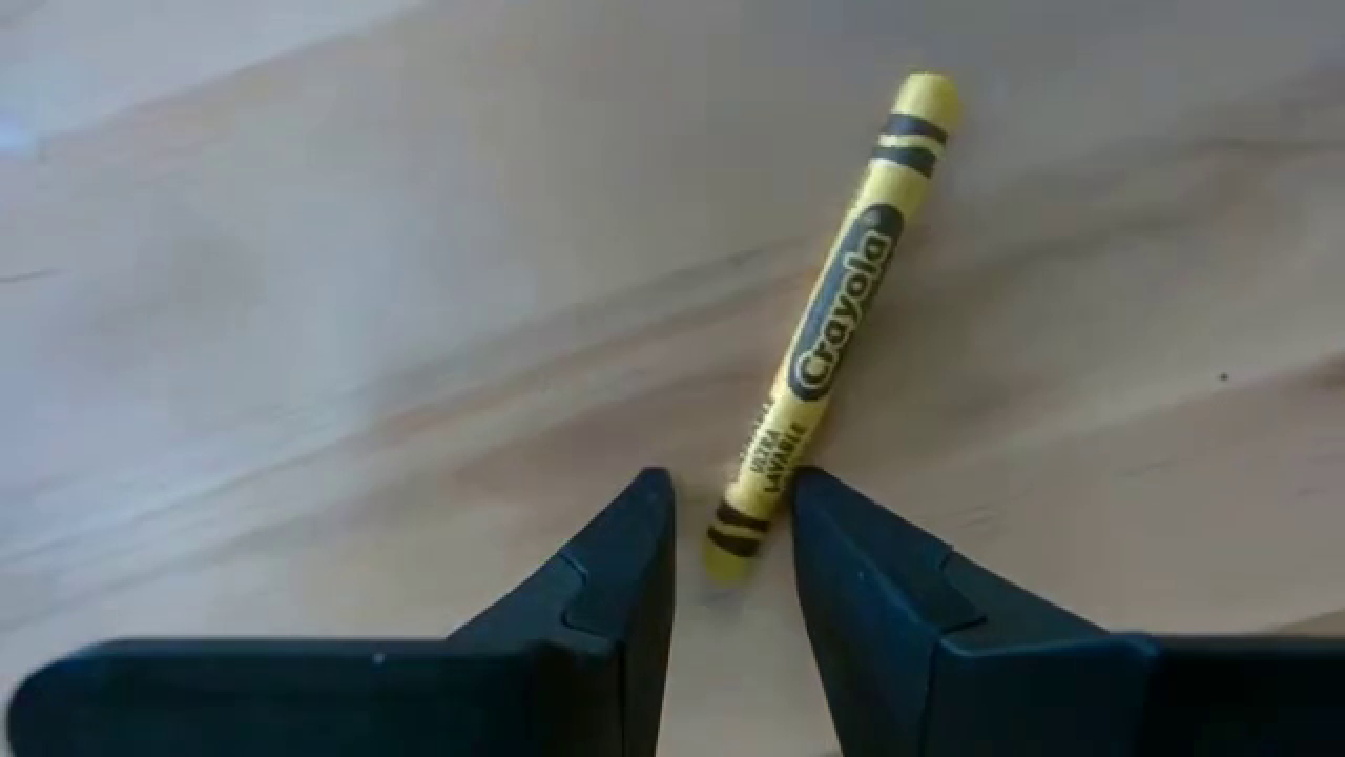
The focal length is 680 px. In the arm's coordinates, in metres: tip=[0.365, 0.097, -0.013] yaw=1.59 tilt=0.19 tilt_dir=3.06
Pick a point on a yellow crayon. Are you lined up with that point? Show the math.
Yellow crayon: at (831, 324)
Going straight down, the gripper lands at: (740, 502)
Error right in the picture ≈ 0.013 m
Error up in the picture ≈ 0.030 m
Picture right, in the arm's axes = (cos(yaw), sin(yaw)) = (cos(1.59), sin(1.59)) = (-0.019, 1.000)
Picture up, in the arm's axes = (-sin(yaw), cos(yaw)) = (-1.000, -0.019)
Move = error right × picture right + error up × picture up = 0.013 × (-0.019, 1.000) + 0.030 × (-1.000, -0.019) = (-0.030, 0.012) m
New position = tip + move = (0.365, 0.097) + (-0.030, 0.012) = (0.335, 0.109) m
Distance to move = √((-0.030)² + 0.012²) = 0.032 m
Lined up (within 0.02 m)? 0.032 ≥ 0.02, so no
